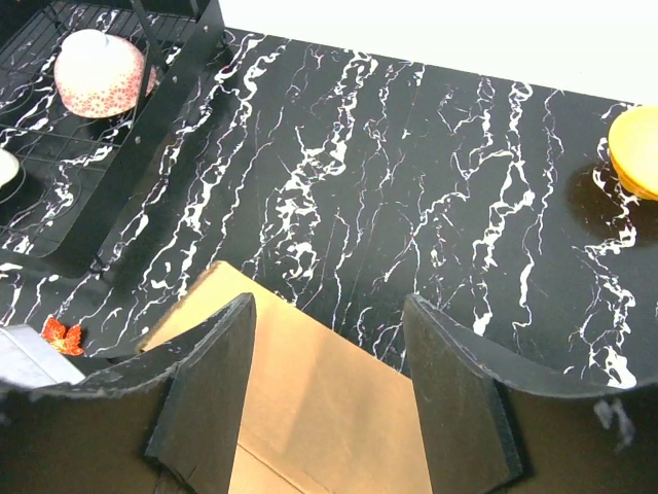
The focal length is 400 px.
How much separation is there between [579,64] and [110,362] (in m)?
0.614

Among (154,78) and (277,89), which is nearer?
(154,78)

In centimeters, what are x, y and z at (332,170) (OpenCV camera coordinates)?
(-0.1, -9.4, 46.8)

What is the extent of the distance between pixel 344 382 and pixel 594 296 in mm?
326

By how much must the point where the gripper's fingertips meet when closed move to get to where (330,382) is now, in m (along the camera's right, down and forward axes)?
(0.001, 0.040, 0.034)

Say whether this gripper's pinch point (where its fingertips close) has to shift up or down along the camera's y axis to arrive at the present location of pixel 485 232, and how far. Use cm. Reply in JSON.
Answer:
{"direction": "up", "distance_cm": 4.0}

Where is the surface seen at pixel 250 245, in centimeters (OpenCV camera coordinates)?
(-8.7, -0.6, 42.5)

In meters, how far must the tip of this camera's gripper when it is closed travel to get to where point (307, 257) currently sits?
0.270

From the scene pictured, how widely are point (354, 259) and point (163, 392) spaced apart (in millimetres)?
350

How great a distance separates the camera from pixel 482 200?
444 millimetres

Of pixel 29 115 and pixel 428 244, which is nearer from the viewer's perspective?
pixel 428 244

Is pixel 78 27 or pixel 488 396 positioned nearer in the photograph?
pixel 488 396

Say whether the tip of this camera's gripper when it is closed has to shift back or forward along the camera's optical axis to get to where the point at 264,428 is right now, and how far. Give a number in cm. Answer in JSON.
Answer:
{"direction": "forward", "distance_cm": 2.3}

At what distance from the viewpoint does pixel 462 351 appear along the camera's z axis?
0.297ft

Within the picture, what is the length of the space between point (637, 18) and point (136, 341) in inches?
25.32

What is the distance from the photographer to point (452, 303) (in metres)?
0.392

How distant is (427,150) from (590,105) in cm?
22.6

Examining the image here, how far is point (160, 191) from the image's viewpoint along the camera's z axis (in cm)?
45.9

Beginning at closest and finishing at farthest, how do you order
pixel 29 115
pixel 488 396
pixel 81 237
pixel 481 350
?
pixel 488 396
pixel 481 350
pixel 81 237
pixel 29 115

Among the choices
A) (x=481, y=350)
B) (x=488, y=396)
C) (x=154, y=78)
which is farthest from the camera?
(x=154, y=78)

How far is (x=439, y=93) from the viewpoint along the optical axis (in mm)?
520

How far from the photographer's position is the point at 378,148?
48.0cm

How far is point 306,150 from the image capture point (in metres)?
0.481

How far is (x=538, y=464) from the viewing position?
0.058 meters

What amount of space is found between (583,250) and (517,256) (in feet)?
0.230

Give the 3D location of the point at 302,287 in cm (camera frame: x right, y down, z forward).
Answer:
(-3.0, 3.6, 40.3)

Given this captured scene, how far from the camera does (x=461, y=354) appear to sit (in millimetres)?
89
